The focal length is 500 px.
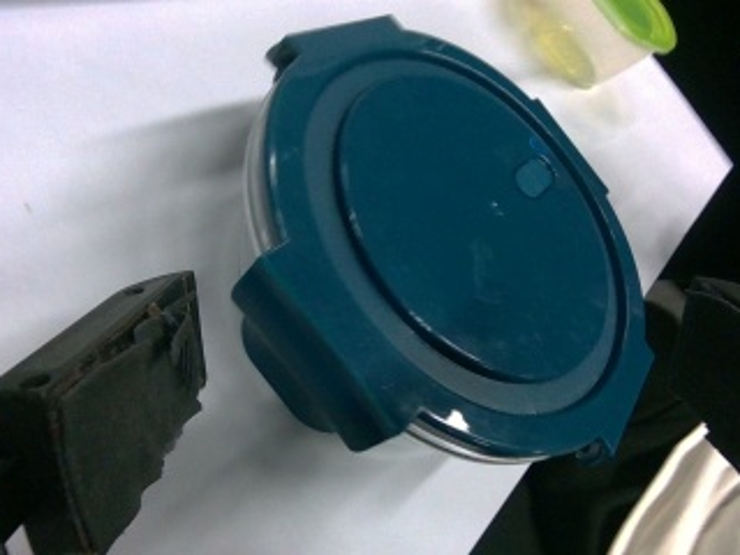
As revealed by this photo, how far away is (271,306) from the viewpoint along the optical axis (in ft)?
0.368

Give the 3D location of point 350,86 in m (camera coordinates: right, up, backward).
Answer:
(-0.006, 0.056, -0.149)

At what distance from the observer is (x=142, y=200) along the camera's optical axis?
6.96 inches

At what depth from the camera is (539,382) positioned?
13.6 centimetres

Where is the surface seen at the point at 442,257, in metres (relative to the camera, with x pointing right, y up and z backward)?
(0.020, 0.005, -0.136)

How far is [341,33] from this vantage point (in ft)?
0.528

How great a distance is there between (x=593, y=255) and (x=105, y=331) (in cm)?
15.6

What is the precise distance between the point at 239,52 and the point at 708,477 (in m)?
0.342

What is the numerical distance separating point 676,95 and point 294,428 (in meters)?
0.536

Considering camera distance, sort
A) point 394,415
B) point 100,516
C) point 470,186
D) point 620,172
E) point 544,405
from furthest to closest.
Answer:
point 620,172
point 470,186
point 544,405
point 394,415
point 100,516

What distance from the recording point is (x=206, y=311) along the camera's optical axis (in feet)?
0.564

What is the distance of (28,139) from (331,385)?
0.135 meters

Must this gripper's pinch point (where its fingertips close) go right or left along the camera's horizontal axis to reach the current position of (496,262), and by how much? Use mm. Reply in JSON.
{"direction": "right", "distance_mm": 23}

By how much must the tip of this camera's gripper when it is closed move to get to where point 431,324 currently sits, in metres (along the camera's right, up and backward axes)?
(0.001, -0.004, -0.011)

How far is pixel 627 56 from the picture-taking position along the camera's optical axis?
35.7cm

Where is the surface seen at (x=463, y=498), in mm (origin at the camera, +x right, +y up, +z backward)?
(36, -84, -188)

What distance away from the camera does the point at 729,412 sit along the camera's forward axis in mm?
77

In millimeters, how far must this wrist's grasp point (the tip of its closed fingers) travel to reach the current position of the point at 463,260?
32

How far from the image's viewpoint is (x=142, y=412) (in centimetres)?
7.4

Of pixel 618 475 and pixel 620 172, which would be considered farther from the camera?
pixel 620 172

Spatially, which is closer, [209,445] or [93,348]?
[93,348]

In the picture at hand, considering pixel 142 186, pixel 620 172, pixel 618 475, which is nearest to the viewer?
pixel 142 186

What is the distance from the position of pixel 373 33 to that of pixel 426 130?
4.1 cm

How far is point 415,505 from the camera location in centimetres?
17.8

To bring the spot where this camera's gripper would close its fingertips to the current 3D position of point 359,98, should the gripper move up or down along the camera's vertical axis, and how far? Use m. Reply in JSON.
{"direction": "up", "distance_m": 0.060}

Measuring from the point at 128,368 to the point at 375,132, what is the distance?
9.7 centimetres

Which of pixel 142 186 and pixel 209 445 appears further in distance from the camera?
pixel 142 186
